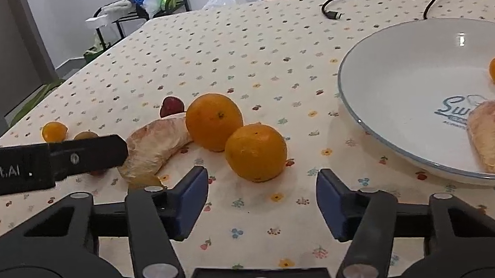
Suppose another picture is butted against this photo's left edge. Is the white plate @ x=412, y=82 nearer that shared border than the opposite edge? -> no
Which object has less sideways clearance from the picture's right border, the orange fruit @ x=255, y=148 or the peeled segment @ x=151, y=146? -> the orange fruit
